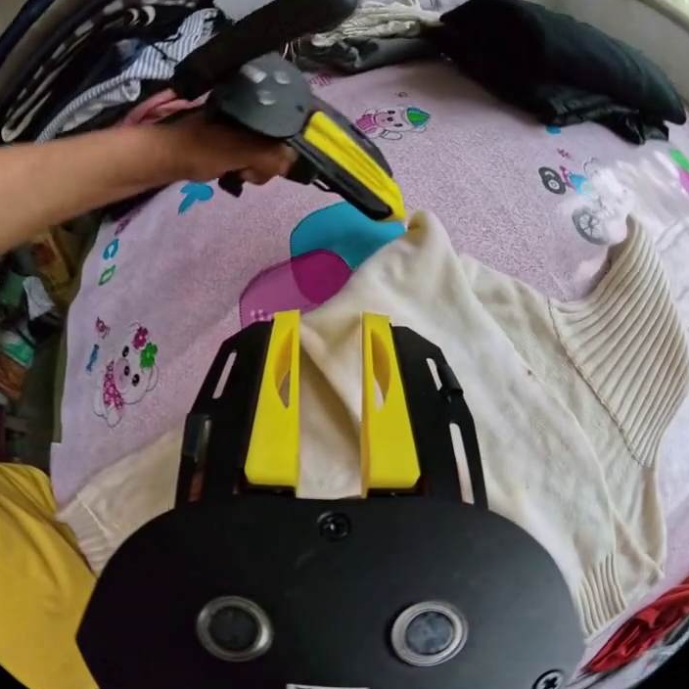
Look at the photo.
From the viewpoint of this photo, the surface at (390,123) is 13.1 inches away.
As the crow flies, the surface at (509,408) to the surface at (390,123) is 16.4 inches.
The surface at (420,295) appears at a camera distance of 8.5 inches.
